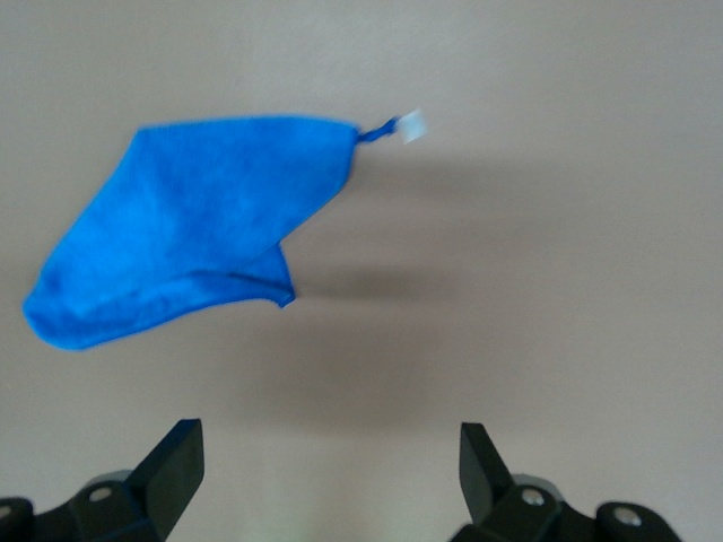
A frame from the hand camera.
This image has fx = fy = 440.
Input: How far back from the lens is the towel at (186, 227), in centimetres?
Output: 40
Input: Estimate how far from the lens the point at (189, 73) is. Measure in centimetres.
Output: 36
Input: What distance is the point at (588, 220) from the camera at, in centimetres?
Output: 40
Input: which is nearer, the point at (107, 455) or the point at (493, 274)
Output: point at (493, 274)
